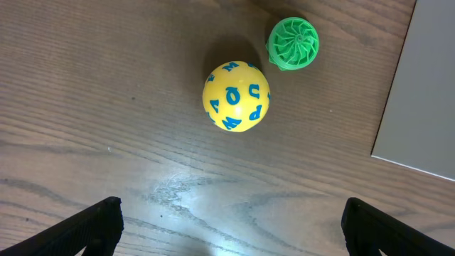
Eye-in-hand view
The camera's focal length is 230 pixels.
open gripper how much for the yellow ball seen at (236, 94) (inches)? Maybe 2.4 in.
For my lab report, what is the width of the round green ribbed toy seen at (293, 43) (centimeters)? Around 5.2 cm across.
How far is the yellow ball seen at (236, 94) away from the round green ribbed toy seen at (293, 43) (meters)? Looks like 0.087 m.
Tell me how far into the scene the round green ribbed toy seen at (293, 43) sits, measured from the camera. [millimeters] About 227 mm.
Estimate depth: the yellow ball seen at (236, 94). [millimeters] The depth is 193 mm.
